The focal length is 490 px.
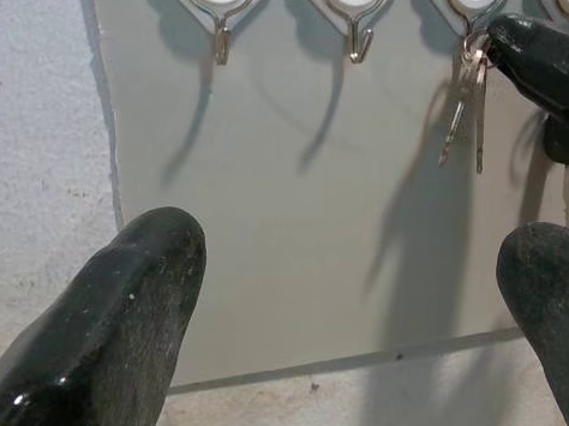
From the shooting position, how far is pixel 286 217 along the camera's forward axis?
9.61 inches

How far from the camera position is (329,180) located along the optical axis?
0.796 ft

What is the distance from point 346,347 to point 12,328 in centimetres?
17.0

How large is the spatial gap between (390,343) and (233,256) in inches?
4.34

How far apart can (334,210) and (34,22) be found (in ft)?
0.518

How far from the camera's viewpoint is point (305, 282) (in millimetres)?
258

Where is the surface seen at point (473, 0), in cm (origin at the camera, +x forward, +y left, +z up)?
(22.4, -9.2, 10.3)

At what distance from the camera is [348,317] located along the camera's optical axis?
0.270 metres

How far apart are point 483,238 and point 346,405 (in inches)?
5.04

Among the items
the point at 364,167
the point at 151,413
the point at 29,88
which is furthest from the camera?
the point at 364,167

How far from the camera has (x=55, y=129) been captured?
0.712 ft

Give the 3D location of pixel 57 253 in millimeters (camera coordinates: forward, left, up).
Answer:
(233, 106, -19)

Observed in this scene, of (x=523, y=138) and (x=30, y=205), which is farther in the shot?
(x=523, y=138)

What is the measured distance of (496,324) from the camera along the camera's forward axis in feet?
0.958

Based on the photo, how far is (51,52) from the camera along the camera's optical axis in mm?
208

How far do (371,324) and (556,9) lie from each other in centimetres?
19.7

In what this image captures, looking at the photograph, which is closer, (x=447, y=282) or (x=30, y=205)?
(x=30, y=205)

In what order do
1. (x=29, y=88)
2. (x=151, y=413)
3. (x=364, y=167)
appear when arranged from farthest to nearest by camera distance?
(x=364, y=167) → (x=29, y=88) → (x=151, y=413)

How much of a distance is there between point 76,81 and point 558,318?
205 mm

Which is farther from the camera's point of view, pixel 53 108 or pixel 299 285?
pixel 299 285

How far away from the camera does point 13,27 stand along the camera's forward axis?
0.666 feet

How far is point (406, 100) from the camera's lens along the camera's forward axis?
237 mm

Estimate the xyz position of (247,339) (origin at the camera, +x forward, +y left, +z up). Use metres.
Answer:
(0.262, 0.019, -0.068)
